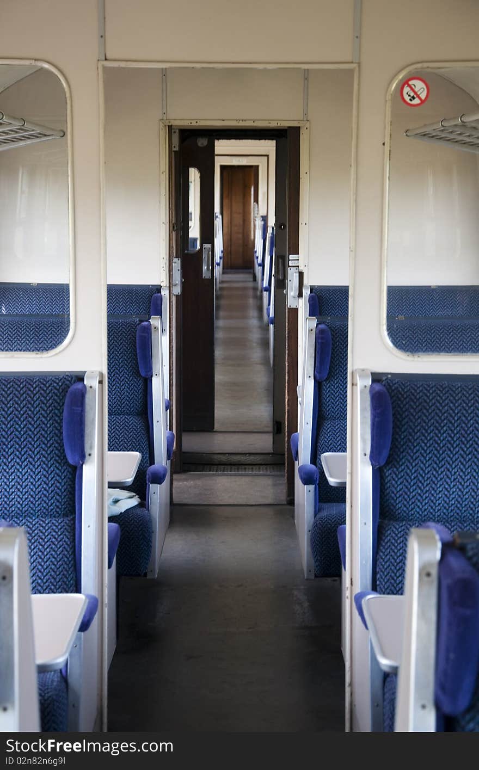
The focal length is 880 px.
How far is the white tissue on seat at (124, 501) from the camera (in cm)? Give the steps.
Opposite edges: (107, 502), (140, 502)
Real span ≈ 13.0 cm
Apparent span = 140 - 107 = 33 px
Distance from the camera = focal length × real span / apparent span = 880 × 13.0 / 33 = 346.7 cm
